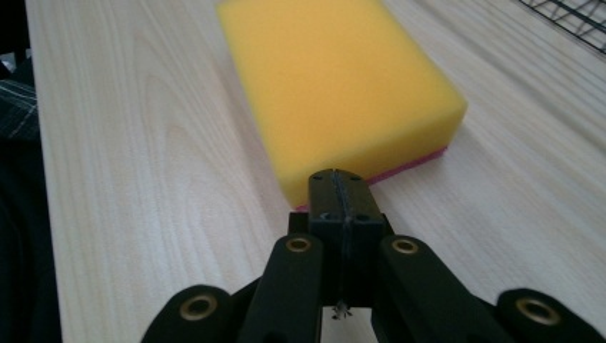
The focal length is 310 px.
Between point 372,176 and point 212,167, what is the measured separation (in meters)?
0.074

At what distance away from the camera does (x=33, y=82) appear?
258 mm

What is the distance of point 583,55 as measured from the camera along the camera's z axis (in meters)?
0.139

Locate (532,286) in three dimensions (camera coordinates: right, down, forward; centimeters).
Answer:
(7.8, 3.9, 10.4)

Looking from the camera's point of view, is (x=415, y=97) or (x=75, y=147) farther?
(x=75, y=147)

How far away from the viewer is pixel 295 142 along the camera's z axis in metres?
0.108

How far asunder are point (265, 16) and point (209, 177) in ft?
0.256

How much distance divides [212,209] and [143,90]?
0.091 meters

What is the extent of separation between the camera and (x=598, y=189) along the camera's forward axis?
0.374 feet

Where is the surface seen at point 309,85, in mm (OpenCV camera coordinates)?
(3, -33, 119)

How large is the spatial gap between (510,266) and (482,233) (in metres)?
0.014

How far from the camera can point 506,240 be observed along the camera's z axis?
4.40 inches

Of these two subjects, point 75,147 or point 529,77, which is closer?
point 529,77

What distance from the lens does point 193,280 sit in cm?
12.5

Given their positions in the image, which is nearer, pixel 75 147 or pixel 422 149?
pixel 422 149

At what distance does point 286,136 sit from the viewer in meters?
0.111

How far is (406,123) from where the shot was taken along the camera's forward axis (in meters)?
0.106
